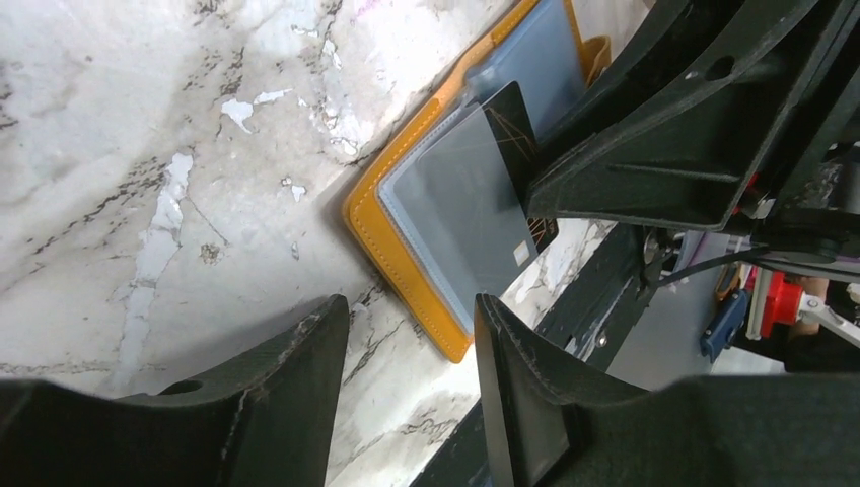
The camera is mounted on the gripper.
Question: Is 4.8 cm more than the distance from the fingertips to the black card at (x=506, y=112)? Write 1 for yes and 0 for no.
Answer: 0

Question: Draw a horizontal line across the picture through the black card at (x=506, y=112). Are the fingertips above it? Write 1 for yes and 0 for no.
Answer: 0

